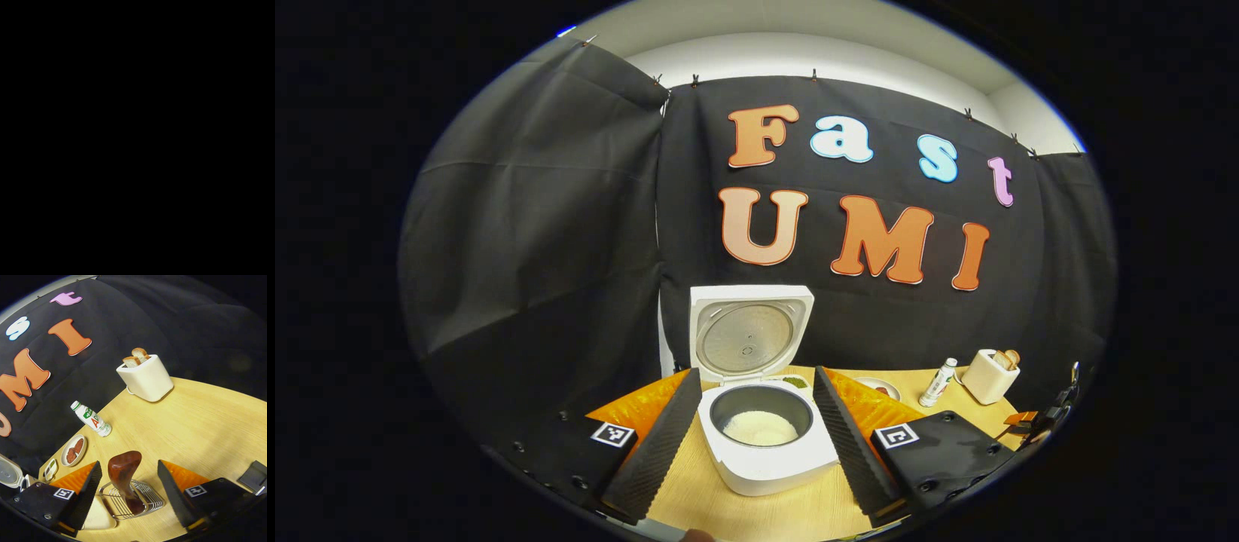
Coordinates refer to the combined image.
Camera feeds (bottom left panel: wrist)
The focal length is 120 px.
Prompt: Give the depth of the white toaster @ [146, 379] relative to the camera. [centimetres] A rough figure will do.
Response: 36

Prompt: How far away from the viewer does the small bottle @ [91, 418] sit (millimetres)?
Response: 397

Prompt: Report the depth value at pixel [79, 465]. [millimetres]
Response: 403

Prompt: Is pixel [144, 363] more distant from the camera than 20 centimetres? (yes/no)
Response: yes

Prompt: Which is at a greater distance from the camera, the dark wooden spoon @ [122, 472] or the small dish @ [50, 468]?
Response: small dish

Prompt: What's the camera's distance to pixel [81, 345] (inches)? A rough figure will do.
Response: 22

